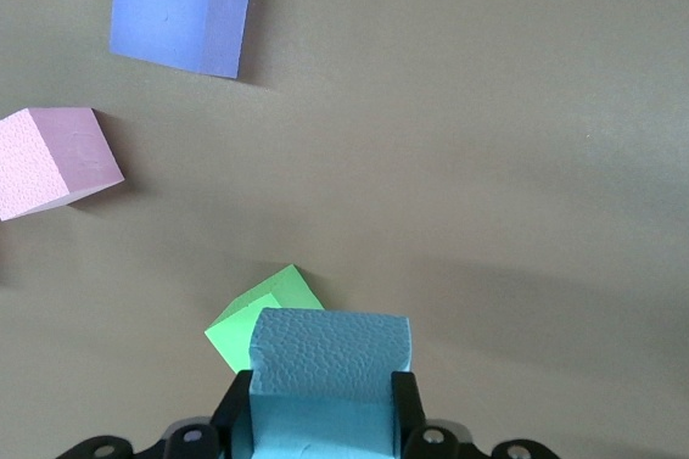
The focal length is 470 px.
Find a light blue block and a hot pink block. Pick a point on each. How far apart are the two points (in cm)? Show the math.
Light blue block: pixel (178, 7), depth: about 27.4 cm
Hot pink block: pixel (38, 160), depth: about 30.8 cm
Gap across the image: about 13.4 cm
Depth gap = 30.8 - 27.4 = 3.4 cm
Total distance = sqrt(gap across the image^2 + depth gap^2) = sqrt(13.4^2 + 3.4^2) = 13.8 cm
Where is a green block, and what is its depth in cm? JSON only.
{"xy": [284, 290], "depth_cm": 33.3}
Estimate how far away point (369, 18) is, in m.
0.316
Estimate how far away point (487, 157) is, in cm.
33.0
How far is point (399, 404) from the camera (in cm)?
13.5
